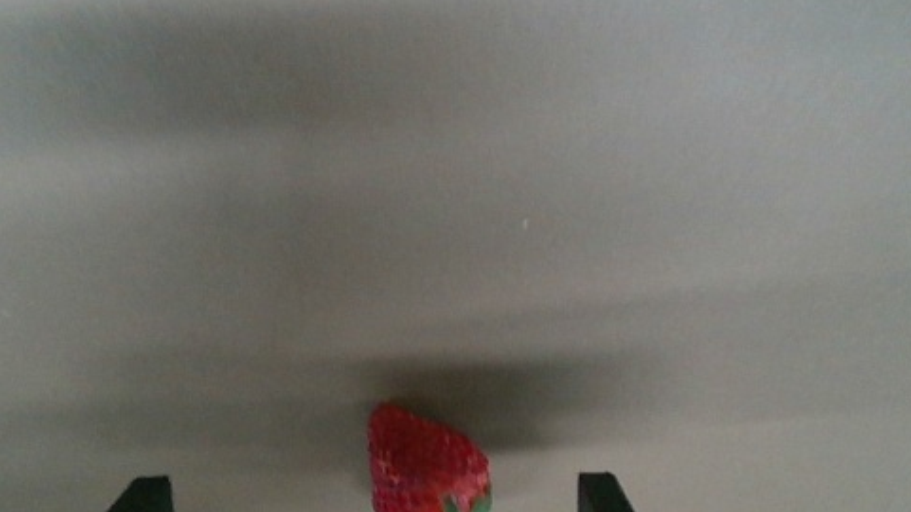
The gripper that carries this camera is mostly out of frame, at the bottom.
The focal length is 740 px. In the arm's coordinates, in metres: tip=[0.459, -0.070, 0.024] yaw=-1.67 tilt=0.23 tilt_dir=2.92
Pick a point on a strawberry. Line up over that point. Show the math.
Strawberry: pixel (430, 478)
Going straight down, the gripper lands at: (382, 449)
Gap right in the image ≈ 0.011 m
Gap up in the image ≈ -0.003 m
Image right, in the arm's axes = (cos(yaw), sin(yaw)) = (cos(-1.67), sin(-1.67)) = (-0.099, -0.995)
Image up, in the arm's axes = (-sin(yaw), cos(yaw)) = (0.995, -0.099)
Move = gap right · image right + gap up · image up = 0.011 · (-0.099, -0.995) + (-0.003) · (0.995, -0.099) = (-0.004, -0.011) m
Goal = tip + move = (0.459, -0.070) + (-0.004, -0.011) = (0.455, -0.081) m
Length of the move = √((-0.004)² + (-0.011)²) = 0.012 m
Lined up before moving (within 0.02 m)? 0.012 < 0.02, so yes
